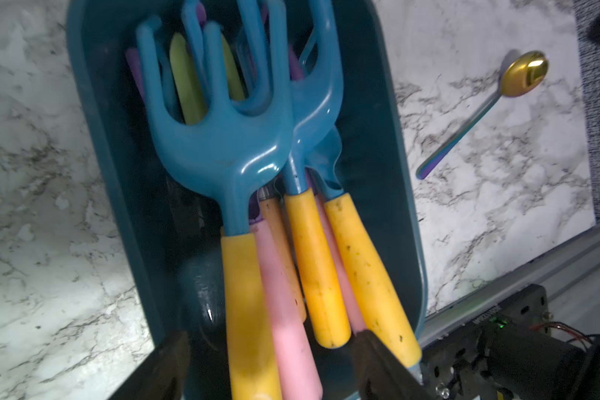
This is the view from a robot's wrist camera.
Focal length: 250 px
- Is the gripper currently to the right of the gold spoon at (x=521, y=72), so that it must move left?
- No.
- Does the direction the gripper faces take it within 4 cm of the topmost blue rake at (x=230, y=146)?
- No.
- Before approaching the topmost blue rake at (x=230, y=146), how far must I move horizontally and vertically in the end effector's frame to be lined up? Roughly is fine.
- Left: 1 in and up: 2 in.
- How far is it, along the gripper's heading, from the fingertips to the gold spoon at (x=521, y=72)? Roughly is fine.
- Around 9 in.
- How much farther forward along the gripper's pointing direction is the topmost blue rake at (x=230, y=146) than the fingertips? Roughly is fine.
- Around 2 in.
